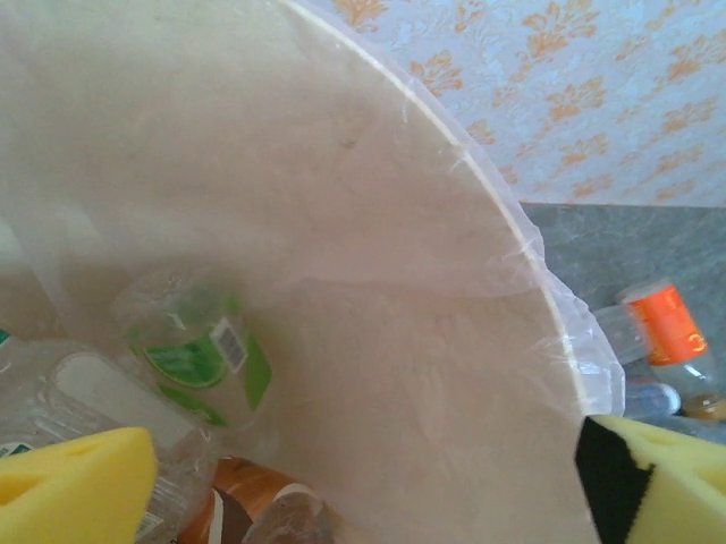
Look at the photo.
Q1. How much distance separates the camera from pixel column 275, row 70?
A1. roughly 140 millimetres

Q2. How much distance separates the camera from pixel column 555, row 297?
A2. roughly 115 millimetres

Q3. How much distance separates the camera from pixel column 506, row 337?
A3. roughly 129 millimetres

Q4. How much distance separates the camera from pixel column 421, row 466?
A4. roughly 177 millimetres

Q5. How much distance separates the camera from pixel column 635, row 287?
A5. roughly 503 millimetres

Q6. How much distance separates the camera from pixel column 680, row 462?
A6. roughly 63 millimetres

